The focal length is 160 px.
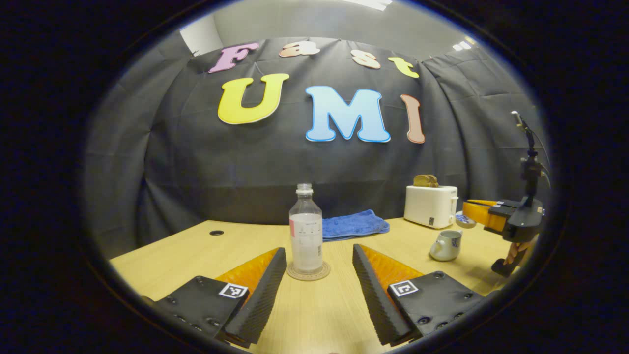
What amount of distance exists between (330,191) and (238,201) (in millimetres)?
395

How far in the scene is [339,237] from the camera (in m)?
0.474

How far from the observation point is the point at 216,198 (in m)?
0.604

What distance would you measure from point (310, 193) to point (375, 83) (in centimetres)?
78.6

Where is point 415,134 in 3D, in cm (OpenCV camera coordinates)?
(53.0, -27.4, 66.4)

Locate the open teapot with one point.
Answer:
[446, 245]

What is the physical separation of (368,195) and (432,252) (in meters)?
0.409

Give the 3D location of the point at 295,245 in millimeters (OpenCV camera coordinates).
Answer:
(-37, 140, 276)

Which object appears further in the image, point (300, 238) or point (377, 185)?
point (377, 185)

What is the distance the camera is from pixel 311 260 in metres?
0.275

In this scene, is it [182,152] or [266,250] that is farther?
[182,152]

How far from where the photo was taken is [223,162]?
595 mm

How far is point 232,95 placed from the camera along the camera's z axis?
59.3 cm

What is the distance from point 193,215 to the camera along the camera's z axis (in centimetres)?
60.2

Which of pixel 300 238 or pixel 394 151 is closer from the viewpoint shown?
pixel 300 238

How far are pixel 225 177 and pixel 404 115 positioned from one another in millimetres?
930

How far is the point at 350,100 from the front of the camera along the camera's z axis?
631 mm

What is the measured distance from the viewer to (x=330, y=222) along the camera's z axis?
1.931 ft

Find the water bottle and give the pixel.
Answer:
[305, 235]
